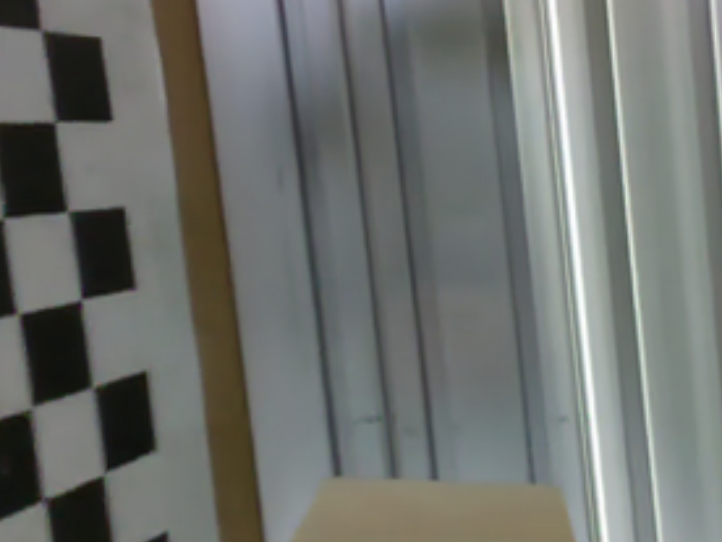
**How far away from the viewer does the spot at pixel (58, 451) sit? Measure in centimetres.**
About 38.6 centimetres.

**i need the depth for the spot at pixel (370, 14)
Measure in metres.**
About 0.463 metres.

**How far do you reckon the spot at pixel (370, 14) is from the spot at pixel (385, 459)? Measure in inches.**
About 7.0 inches.

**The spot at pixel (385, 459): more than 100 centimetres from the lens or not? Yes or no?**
No.

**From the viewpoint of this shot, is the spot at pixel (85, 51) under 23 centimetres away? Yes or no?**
No.

